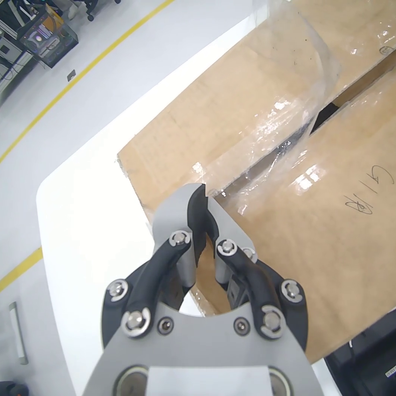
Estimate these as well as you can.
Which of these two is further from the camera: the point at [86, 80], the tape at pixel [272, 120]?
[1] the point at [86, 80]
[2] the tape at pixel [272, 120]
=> [1] the point at [86, 80]
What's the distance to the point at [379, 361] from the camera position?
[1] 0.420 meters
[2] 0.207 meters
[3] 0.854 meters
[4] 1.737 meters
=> [1] 0.420 meters
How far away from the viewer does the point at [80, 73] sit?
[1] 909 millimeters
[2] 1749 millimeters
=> [2] 1749 millimeters
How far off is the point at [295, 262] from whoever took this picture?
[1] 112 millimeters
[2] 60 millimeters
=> [1] 112 millimeters
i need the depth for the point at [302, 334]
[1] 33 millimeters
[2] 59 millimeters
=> [2] 59 millimeters
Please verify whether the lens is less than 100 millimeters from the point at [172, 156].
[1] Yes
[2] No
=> [2] No
